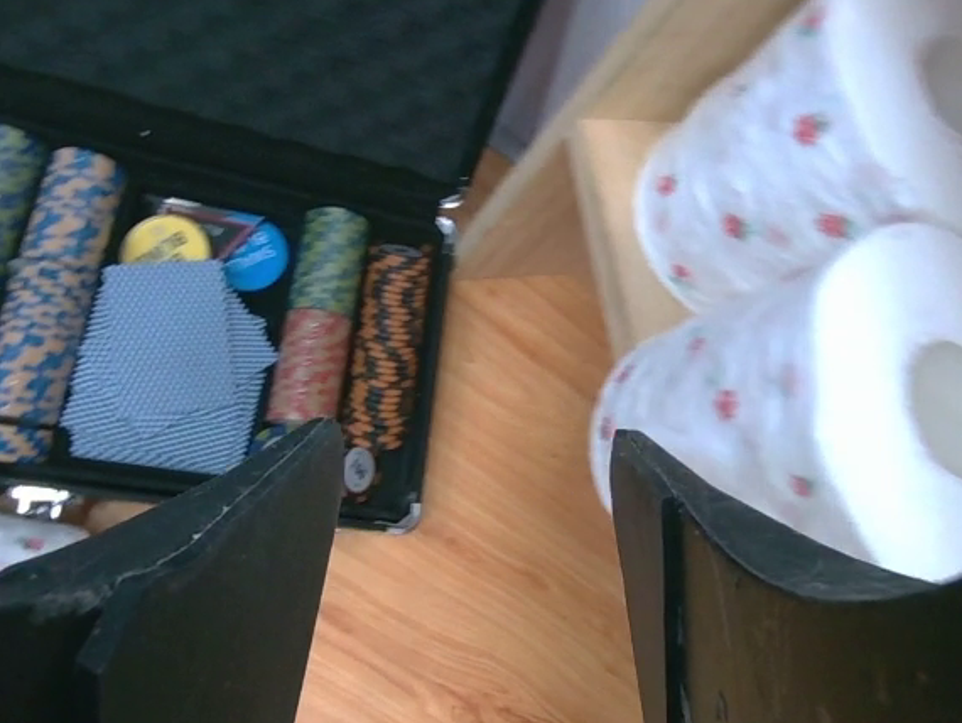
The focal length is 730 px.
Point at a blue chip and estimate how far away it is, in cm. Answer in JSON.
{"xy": [259, 262], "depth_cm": 45.5}
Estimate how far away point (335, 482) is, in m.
0.143
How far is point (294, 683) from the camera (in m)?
0.116
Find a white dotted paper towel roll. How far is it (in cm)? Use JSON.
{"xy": [895, 115], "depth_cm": 21.2}
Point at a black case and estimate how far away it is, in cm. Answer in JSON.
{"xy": [284, 78], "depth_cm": 42.3}
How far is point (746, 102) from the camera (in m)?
0.250
